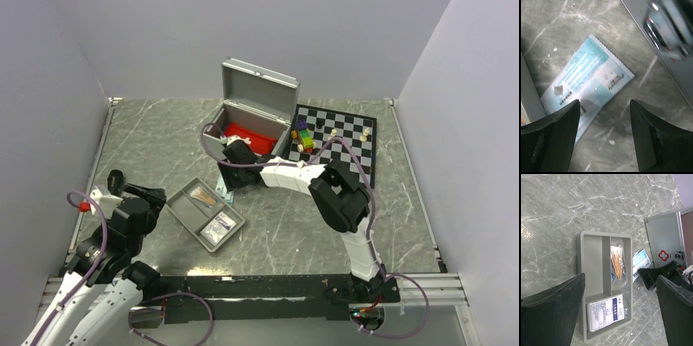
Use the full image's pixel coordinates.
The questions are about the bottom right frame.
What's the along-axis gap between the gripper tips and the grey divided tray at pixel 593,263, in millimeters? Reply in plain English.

Along where the gripper points, the separation between its tips and the grey divided tray at pixel 593,263 is 124 millimeters.

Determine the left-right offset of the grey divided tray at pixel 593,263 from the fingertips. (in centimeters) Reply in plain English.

The horizontal offset in the image from the tool tip to the grey divided tray at pixel 593,263 is 7.2 centimeters to the left.

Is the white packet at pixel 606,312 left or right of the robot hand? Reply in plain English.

Compared with the jaws, the white packet at pixel 606,312 is off to the left.

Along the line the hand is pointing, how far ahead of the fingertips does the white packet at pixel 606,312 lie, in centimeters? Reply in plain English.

The approach-axis offset between the TCP and the white packet at pixel 606,312 is 3.6 centimeters.

